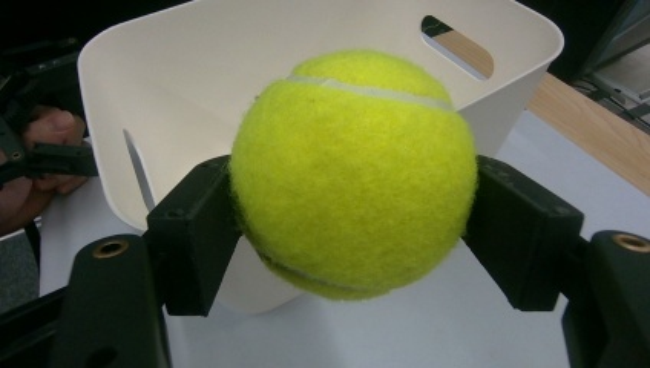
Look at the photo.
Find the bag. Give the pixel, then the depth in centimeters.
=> not in frame
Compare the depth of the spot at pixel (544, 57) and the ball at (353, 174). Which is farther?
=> the spot at pixel (544, 57)
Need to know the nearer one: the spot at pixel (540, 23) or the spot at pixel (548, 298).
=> the spot at pixel (548, 298)
